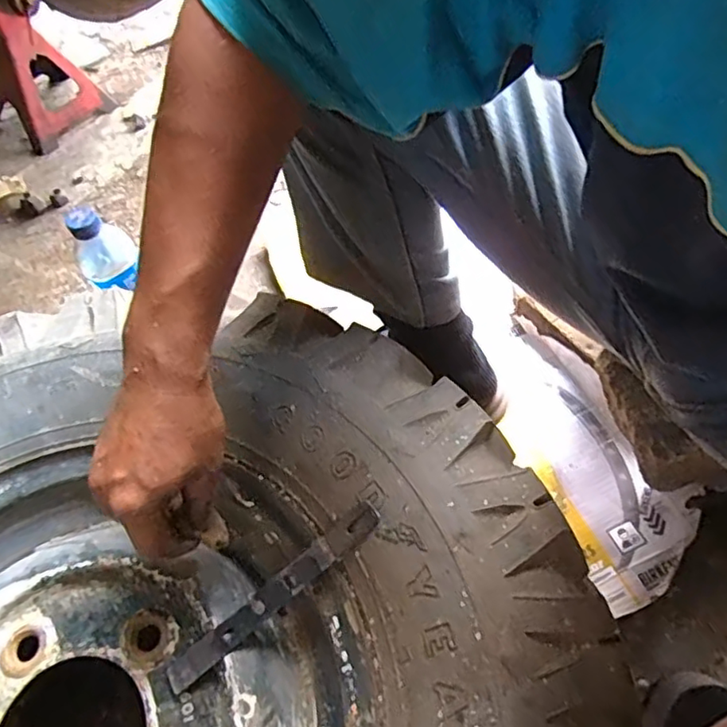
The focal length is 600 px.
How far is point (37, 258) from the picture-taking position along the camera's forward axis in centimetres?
89.1

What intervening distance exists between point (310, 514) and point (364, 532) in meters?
0.05

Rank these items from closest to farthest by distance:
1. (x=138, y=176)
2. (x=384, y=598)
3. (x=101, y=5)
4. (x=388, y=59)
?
(x=388, y=59) → (x=384, y=598) → (x=101, y=5) → (x=138, y=176)

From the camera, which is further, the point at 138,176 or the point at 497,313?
the point at 138,176

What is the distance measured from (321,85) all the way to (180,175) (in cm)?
9.3

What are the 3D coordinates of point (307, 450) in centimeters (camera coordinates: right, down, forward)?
(-4.5, 6.9, 47.9)

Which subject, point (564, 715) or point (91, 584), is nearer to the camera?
point (564, 715)

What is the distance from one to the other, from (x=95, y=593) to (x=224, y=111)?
37.9cm

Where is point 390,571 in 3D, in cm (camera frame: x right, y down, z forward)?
(1.9, 14.6, 42.2)

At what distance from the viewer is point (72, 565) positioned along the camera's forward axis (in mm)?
473

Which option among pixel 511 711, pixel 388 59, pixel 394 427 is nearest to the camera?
pixel 388 59

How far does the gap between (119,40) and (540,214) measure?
3.585ft

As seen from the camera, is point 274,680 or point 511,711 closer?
point 511,711

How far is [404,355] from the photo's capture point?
525mm

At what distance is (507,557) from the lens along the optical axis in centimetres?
41.8

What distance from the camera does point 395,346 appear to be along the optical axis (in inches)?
20.89

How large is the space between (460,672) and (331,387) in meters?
0.23

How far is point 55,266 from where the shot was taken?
0.88 m

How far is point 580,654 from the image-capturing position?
1.265 feet

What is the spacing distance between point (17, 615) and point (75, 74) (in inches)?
35.95

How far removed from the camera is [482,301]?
76.2 centimetres

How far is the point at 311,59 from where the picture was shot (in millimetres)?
324

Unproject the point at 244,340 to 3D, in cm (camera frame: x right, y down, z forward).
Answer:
(-10.6, -2.0, 53.4)
